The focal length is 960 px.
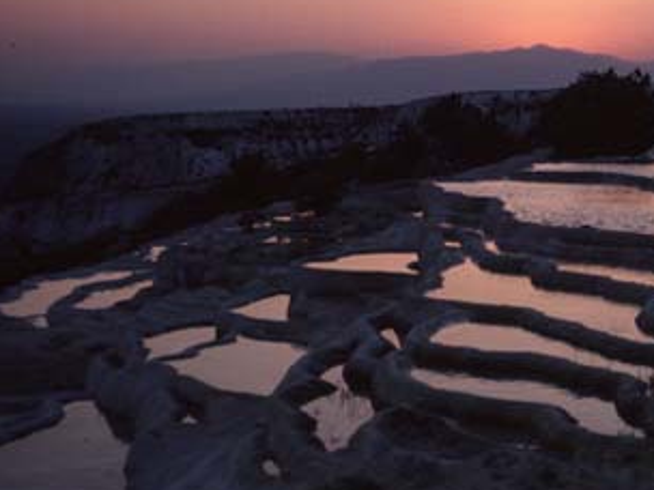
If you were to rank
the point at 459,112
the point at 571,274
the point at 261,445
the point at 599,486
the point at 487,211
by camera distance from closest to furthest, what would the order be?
the point at 599,486 → the point at 261,445 → the point at 571,274 → the point at 487,211 → the point at 459,112

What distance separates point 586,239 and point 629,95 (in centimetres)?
2108

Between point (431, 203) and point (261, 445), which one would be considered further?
point (431, 203)

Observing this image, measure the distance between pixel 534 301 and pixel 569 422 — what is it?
567 centimetres

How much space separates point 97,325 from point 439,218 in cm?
939

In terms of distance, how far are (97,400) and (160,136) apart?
5650cm

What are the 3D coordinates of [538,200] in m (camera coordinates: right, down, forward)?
(5.20, -1.08, 23.26)

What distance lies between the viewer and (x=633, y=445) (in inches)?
302

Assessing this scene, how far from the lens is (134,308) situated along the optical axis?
664 inches

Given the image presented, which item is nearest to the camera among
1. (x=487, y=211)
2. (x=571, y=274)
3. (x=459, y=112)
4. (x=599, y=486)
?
(x=599, y=486)

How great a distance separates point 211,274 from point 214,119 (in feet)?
177

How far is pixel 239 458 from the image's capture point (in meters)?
8.50

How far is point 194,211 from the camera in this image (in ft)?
118

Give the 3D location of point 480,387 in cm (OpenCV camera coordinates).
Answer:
(167, 156, 1044)

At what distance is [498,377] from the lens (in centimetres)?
1083

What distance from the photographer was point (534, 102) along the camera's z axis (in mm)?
62412

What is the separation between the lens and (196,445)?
31.5 ft

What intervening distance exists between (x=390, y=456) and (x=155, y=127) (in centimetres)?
6301

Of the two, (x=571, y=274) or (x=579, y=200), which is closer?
(x=571, y=274)

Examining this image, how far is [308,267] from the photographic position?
18.0 m

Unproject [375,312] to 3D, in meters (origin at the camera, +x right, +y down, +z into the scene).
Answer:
(0.71, 0.97, 13.92)

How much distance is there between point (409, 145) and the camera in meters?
42.0

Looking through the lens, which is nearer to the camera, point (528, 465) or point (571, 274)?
point (528, 465)
